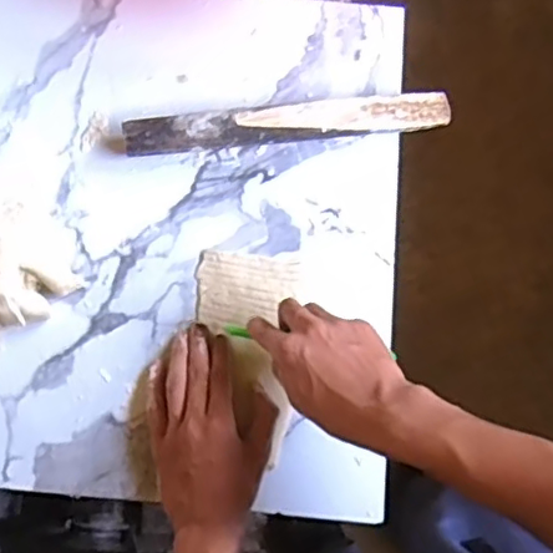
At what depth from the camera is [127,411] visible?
24.21 inches

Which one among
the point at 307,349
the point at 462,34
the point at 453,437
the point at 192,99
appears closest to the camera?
the point at 453,437

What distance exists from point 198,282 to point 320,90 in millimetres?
224

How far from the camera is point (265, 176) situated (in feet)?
2.173

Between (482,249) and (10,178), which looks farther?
(482,249)

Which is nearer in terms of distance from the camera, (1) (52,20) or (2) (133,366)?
(2) (133,366)

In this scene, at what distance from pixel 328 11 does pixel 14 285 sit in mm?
403

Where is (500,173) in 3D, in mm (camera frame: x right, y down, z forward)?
(518, -239, 1612)

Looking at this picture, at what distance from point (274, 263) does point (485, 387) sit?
952 millimetres

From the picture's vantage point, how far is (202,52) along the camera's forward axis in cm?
68.6

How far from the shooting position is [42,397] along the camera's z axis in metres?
0.617

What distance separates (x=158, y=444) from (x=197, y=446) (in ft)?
0.126

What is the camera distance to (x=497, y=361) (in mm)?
1453

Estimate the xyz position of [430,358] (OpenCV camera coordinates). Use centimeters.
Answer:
(32.2, 16.9, 148.8)

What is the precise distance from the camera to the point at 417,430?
18.53 inches

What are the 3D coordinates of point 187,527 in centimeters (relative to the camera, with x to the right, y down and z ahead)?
(-6.9, 19.2, 55.5)

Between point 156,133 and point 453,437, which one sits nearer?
point 453,437

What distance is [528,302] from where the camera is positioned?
1.479 m

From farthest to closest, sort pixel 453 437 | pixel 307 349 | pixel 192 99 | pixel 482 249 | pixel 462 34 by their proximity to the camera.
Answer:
pixel 462 34, pixel 482 249, pixel 192 99, pixel 307 349, pixel 453 437

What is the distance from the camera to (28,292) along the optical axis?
1.968 ft

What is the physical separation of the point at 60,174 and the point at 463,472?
0.439 metres

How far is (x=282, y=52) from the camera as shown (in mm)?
690

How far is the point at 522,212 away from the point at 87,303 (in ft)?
4.051
